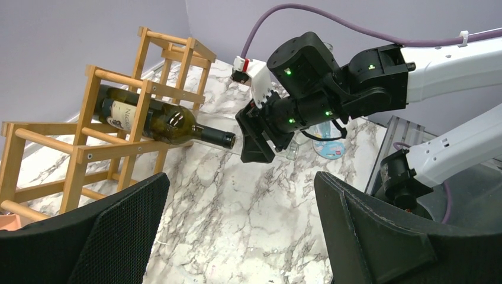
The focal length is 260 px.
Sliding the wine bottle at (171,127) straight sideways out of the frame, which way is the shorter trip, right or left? left
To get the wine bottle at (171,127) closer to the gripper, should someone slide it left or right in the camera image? right
